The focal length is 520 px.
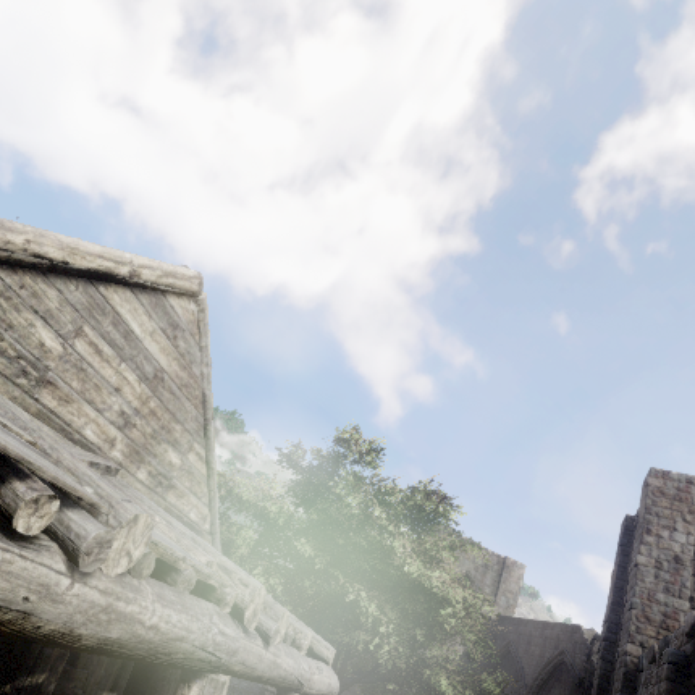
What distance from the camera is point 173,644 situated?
372cm

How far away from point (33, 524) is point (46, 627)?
2.02 ft

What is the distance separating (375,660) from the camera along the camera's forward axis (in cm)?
1550

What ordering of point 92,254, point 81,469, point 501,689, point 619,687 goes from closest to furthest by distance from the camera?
point 81,469 → point 92,254 → point 619,687 → point 501,689

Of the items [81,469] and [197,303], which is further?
[197,303]

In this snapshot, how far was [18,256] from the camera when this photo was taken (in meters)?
4.65

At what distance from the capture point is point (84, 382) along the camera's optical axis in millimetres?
5739

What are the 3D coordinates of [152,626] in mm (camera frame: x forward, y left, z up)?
(3457, 1425, -2036)

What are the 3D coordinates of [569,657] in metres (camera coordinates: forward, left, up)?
(24.43, -10.16, -14.53)

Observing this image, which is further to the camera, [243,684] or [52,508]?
[243,684]

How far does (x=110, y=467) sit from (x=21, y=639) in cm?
272

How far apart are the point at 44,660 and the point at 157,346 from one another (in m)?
3.89

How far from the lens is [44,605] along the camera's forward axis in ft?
8.29

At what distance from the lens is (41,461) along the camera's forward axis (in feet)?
9.60

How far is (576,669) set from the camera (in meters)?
23.7

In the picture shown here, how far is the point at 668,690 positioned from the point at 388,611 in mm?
6799

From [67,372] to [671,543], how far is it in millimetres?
18035

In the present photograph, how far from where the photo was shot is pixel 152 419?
6.95 metres

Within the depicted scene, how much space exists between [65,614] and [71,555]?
0.34 m

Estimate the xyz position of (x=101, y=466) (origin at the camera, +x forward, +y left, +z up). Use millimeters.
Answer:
(5051, 2600, -1255)

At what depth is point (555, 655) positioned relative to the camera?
25.2 meters

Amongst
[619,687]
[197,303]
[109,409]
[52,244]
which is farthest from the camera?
[619,687]

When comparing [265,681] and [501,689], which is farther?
[501,689]
